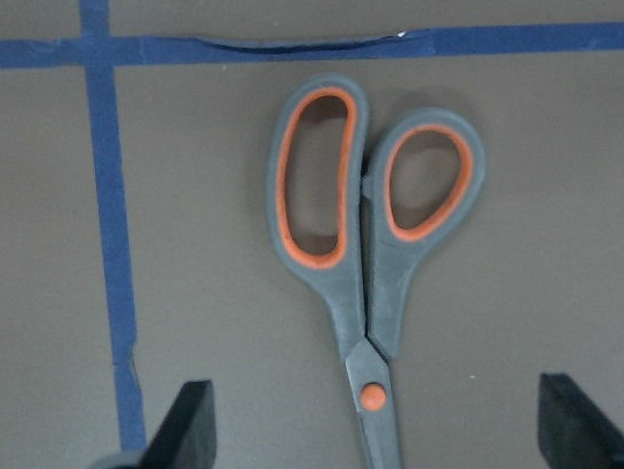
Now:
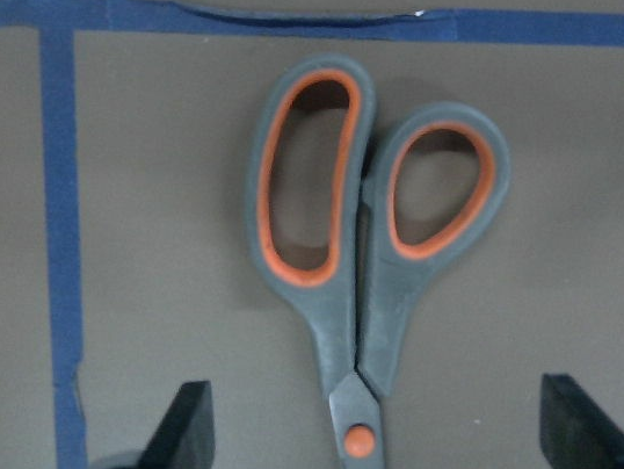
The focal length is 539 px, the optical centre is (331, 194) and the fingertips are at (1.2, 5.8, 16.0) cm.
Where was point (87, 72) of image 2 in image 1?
[127, 101]
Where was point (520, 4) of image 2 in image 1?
[486, 20]
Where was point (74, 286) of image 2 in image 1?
[126, 279]
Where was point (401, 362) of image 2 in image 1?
[404, 328]
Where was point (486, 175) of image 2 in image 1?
[465, 168]
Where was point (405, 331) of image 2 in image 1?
[406, 301]
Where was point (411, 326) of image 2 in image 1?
[411, 298]
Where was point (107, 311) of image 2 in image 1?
[154, 299]
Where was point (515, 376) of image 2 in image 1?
[502, 337]
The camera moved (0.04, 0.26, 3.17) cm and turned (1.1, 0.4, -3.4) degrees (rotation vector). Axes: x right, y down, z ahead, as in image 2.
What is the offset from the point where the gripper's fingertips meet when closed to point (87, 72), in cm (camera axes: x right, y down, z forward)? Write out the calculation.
Same point in image 1: (127, 101)
Lens distortion: small
Without the rotation = (127, 101) rotated by (-1.1, -0.4, 3.4) degrees = (129, 99)
Shift in x = 129 - 87 = 42 px
Pixels from centre = 129 - 331 = -202 px
Depth = (focal length * move right - pixels from centre * move ahead) / shift = (539 * 0.04 - (-202) * 3.17) / 42 = (21.56 - (-640.34)) / 42 = 661.9 / 42 = 15.8 cm
Right of the camera = (x - centre x) * depth / focal length = (87 - 331) * 15.8 / 539 = -7.2 cm
Down from the camera = (y - centre y) * depth / focal length = (72 - 194) * 15.8 / 539 = -3.6 cm
Offset = (right, down, depth) - fingertips = (-7.2, -3.6, 15.8) - (1.2, 5.8, 16.0) = (-8.4, -9.4, -0.2) cm
Would closing now pinch that exact spot? no
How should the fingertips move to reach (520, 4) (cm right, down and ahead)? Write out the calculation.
Same point in image 1: (486, 20)
Lens distortion: small
Without the rotation = (486, 20) rotated by (-1.1, -0.4, 3.4) degrees = (491, 41)
Shift in y = 41 - 4 = 37 px
Pixels from centre = 41 - 194 = -153 px
Depth = (focal length * move down - pixels from centre * move ahead) / shift = (539 * 0.26 - (-153) * 3.17) / 37 = (140.14 - (-485.01)) / 37 = 625.15 / 37 = 16.9 cm
Right of the camera = (x - centre x) * depth / focal length = (520 - 331) * 16.9 / 539 = 5.9 cm
Down from the camera = (y - centre y) * depth / focal length = (4 - 194) * 16.9 / 539 = -6.0 cm
Offset = (right, down, depth) - fingertips = (5.9, -6.0, 16.9) - (1.2, 5.8, 16.0) = (4.7, -11.8, 0.9) cm
Would closing now pinch that exact spot? no
